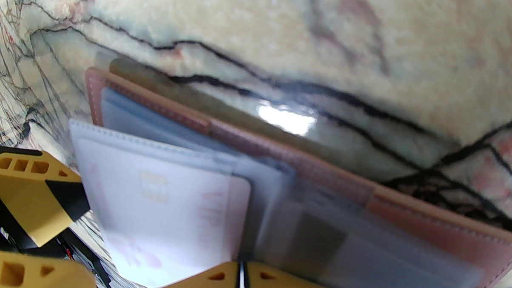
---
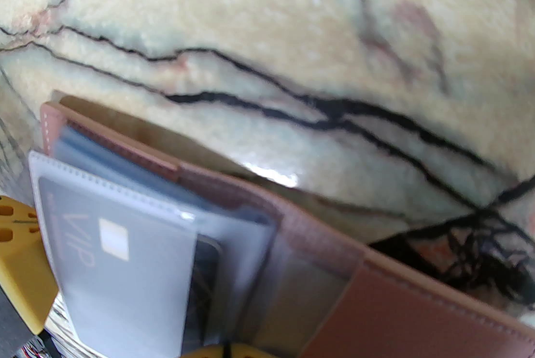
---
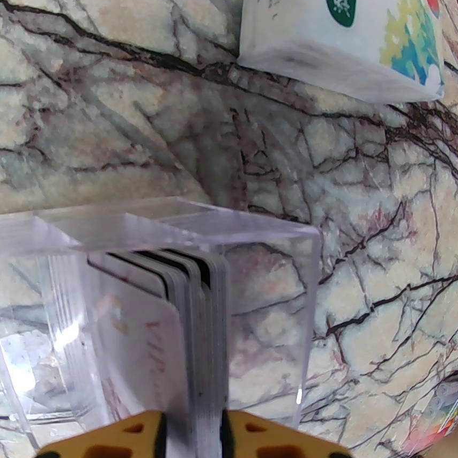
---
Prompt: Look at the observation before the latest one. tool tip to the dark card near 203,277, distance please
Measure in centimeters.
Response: I'd put it at 3.1 cm.

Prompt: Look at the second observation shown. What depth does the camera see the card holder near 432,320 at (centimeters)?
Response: 5.0 cm from the camera.

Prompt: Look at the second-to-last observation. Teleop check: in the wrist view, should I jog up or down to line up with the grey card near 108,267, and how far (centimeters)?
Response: The grey card near 108,267 is 2.5 cm up.

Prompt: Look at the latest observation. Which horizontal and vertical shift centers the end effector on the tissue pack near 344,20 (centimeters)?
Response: 4.7 cm right and 9.8 cm up should do it.

